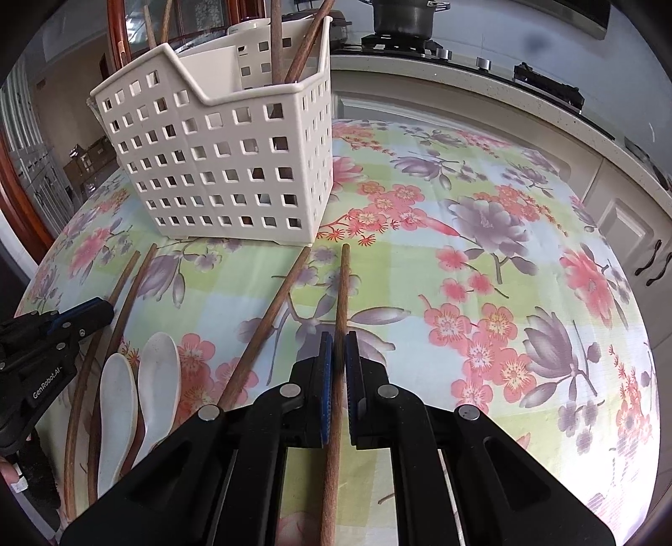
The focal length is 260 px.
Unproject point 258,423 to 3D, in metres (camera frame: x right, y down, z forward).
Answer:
(-0.023, 0.042, 0.063)

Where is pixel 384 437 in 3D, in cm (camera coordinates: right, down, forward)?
(1.4, 4.7, 6.5)

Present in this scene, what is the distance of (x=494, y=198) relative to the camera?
0.21 metres

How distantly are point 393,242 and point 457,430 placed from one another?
0.14 m

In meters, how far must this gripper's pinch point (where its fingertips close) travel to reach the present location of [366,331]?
0.02

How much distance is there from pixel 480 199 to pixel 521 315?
0.415 feet

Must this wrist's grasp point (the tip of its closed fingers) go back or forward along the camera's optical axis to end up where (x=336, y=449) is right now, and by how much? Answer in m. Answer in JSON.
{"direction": "back", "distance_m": 0.030}

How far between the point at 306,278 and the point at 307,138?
0.274ft

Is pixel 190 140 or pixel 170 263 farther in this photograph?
pixel 170 263

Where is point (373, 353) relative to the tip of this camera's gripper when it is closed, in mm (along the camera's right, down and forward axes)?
(18, 3, 1)

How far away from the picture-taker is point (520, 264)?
16.3cm

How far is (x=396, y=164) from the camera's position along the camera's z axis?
25.0 cm

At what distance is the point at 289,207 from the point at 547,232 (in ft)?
0.76

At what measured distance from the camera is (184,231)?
179mm

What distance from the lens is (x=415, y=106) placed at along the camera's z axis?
0.48m

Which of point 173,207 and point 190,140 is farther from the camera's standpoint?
point 173,207

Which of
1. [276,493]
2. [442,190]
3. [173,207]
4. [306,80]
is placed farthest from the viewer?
[442,190]

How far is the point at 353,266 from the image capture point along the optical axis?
16.6cm

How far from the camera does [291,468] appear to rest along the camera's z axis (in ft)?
0.31

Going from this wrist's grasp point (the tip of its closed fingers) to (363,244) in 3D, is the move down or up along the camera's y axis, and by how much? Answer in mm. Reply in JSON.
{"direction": "up", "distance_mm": 59}

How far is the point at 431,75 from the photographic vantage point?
1.257 feet

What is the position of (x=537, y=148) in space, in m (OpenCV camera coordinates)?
(0.415, -0.269, 0.366)

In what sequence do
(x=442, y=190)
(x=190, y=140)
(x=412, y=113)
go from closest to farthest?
(x=190, y=140)
(x=442, y=190)
(x=412, y=113)

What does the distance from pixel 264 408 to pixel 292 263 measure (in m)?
0.11

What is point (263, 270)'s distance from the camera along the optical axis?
0.17 m

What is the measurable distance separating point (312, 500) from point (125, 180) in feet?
1.58
